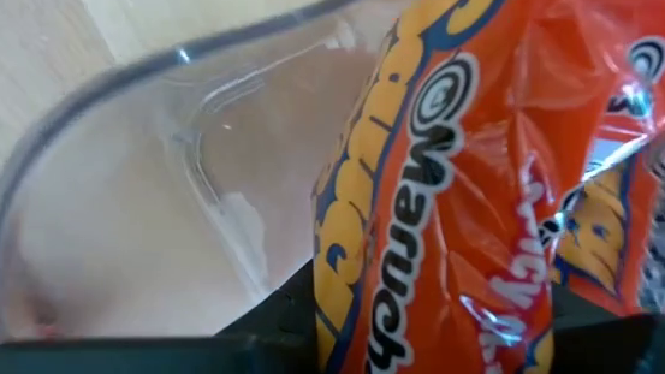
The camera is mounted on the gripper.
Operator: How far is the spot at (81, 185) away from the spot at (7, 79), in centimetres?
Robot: About 3.9 centimetres.
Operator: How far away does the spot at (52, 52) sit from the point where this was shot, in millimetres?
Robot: The camera is 131 millimetres from the spot at (52, 52).
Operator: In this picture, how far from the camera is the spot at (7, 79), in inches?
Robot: Approximately 5.1 inches.
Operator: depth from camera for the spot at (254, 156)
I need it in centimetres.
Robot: About 15.6 centimetres from the camera.
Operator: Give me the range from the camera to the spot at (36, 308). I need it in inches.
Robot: The spot at (36, 308) sits about 5.9 inches away.
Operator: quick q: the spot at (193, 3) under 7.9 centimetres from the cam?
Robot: no
